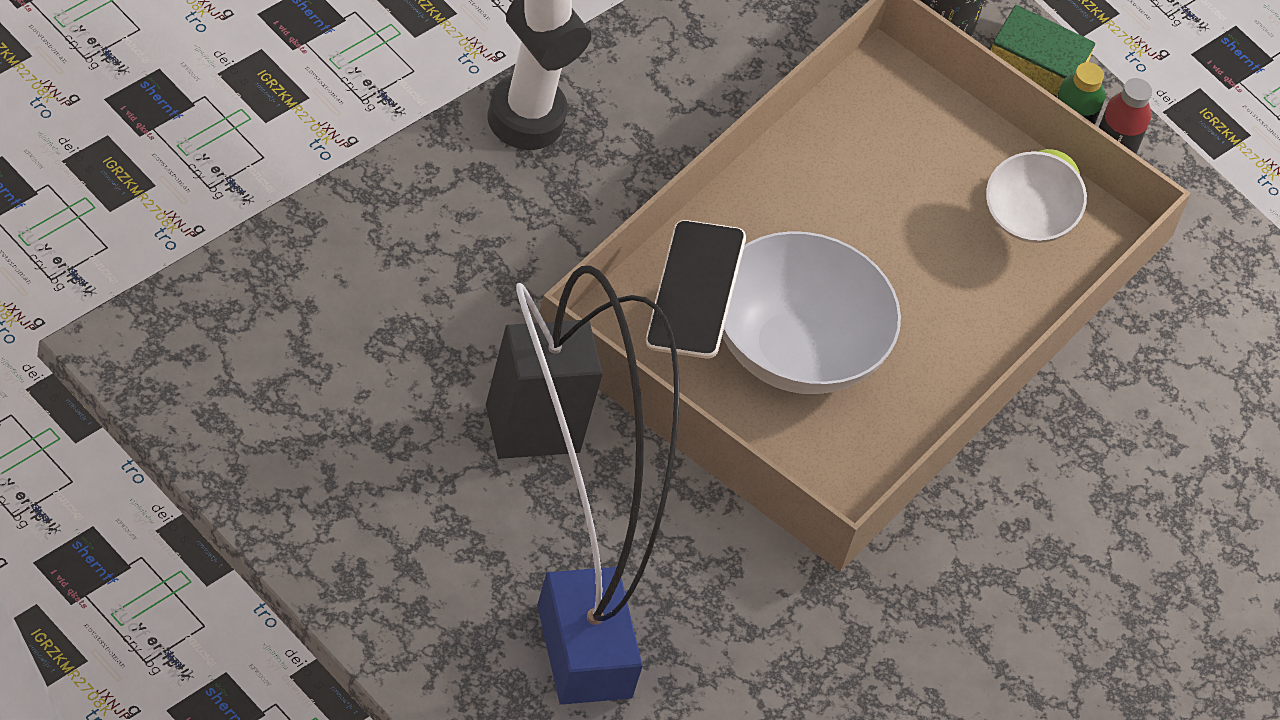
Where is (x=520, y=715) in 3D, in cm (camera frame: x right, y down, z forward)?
(-11.5, 34.2, 469.1)

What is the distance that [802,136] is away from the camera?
16.971ft

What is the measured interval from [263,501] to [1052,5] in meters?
2.057

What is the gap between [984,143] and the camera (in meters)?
5.211

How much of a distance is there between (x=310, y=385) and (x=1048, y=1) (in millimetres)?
1932

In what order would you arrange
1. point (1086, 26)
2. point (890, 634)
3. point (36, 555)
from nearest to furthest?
point (890, 634), point (36, 555), point (1086, 26)

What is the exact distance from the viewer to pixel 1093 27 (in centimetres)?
650.9

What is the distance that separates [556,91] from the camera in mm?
5109

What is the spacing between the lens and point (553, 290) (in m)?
4.904

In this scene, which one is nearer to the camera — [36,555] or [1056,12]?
[36,555]

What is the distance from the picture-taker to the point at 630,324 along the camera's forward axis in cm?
498.6

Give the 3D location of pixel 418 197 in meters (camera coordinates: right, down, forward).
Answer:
(-0.229, -0.168, 5.039)

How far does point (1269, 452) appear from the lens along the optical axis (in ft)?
16.523

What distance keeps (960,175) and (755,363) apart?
0.410 metres

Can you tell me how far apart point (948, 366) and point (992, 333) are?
69 millimetres

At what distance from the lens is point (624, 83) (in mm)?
5177

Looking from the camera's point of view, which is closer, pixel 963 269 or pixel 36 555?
pixel 963 269
